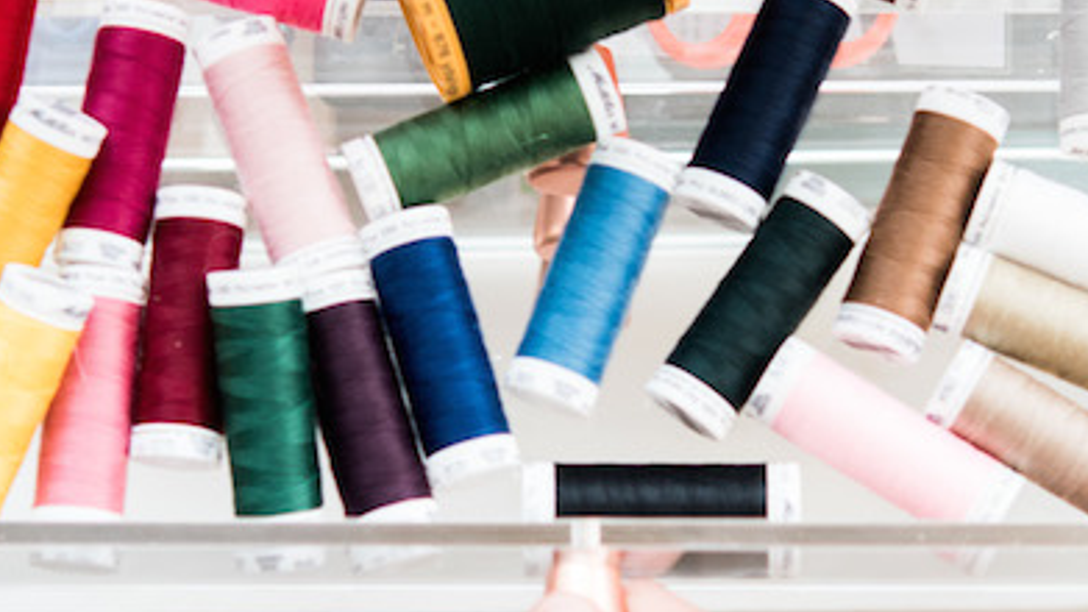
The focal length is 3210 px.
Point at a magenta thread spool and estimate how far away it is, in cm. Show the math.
Pixel: (185, 329)
Edge pixels: (171, 468), (198, 182)
Apparent span = √((198 − 171)² + (468 − 182)²) = 287 px
Physical span ≈ 5.6 cm
Depth = focal length × physical span / apparent span = 3210 × 5.6 / 287 = 62.6 cm
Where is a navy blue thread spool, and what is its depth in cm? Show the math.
Pixel: (438, 346)
Edge pixels: (399, 212), (477, 477)
Apparent span = √((477 − 399)² + (477 − 212)²) = 276 px
Physical span ≈ 5.3 cm
Depth = focal length × physical span / apparent span = 3210 × 5.3 / 276 = 61.6 cm
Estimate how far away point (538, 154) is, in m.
0.641
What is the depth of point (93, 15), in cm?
65.1
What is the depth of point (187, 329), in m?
0.630
